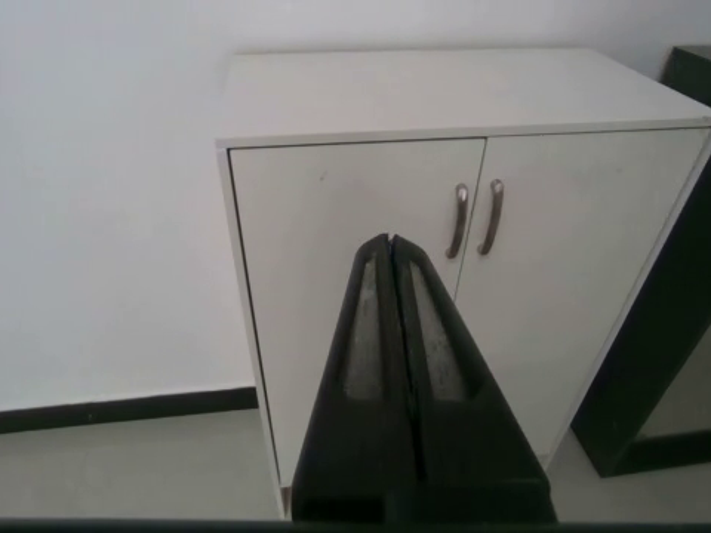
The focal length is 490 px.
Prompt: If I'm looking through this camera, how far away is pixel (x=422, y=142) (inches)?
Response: 17.3 inches

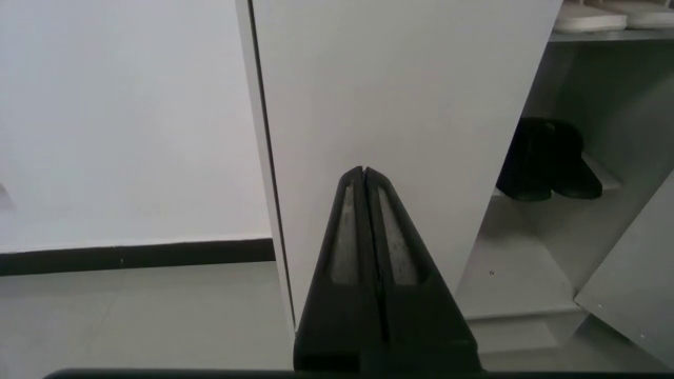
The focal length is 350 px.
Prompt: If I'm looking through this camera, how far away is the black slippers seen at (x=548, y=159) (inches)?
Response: 19.3 inches

